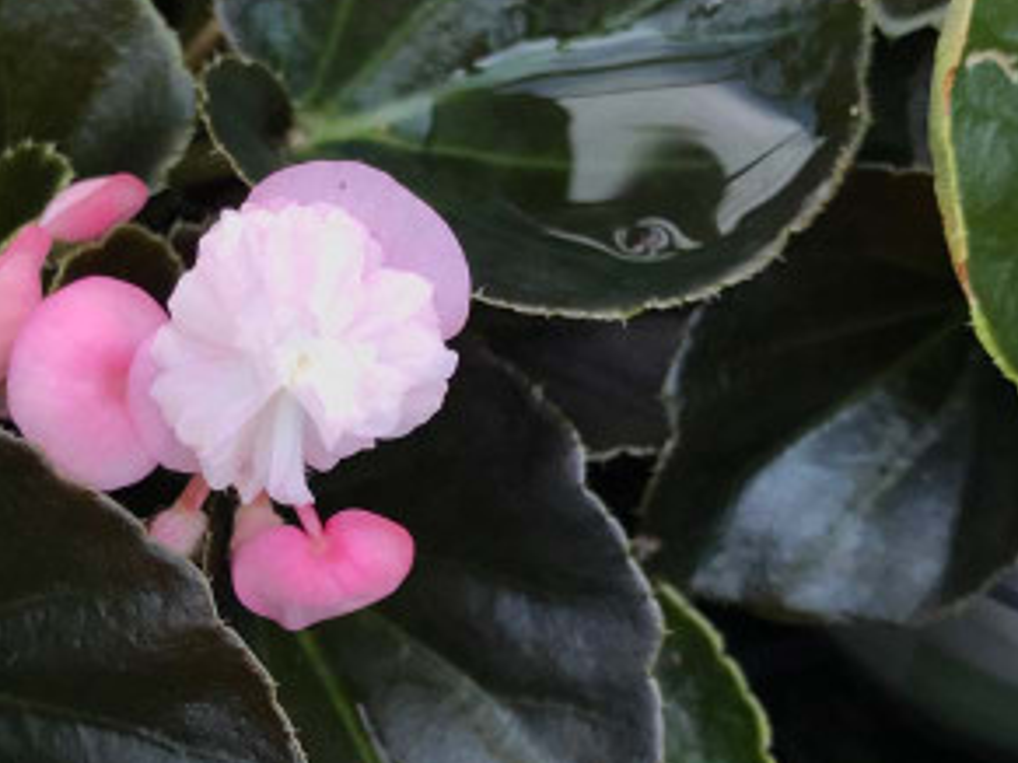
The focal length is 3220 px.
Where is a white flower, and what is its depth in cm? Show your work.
Location: (295, 351)
Opposite edges: (187, 446), (393, 267)
Size in the image = sqrt((393 - 187)^2 + (446 - 267)^2) = 273 px
True size ≈ 2.2 cm
Depth = focal length * true size / size in the image = 3220 * 2.2 / 273 = 25.9 cm
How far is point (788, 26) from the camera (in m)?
0.303
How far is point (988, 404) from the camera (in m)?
0.348
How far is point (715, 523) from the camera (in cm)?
34.0
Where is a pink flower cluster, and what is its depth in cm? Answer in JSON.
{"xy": [218, 365], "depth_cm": 26.0}
